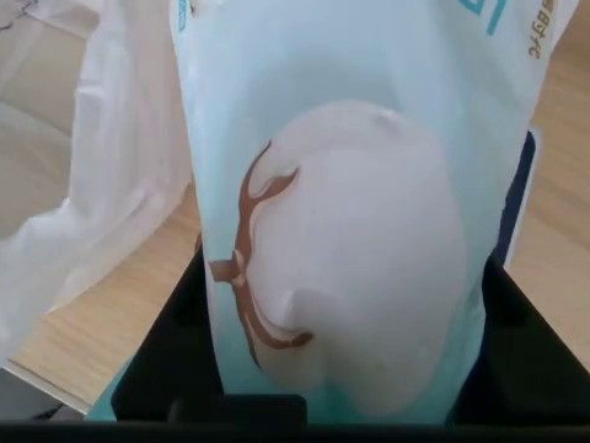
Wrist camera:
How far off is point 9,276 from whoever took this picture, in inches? Around 6.7 inches.
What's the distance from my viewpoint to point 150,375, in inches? Somewhere near 2.8 inches.
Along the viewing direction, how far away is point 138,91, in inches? Close to 8.1 inches.
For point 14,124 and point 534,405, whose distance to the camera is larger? Point 14,124 is further away.
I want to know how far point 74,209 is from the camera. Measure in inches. 7.2 inches or so.
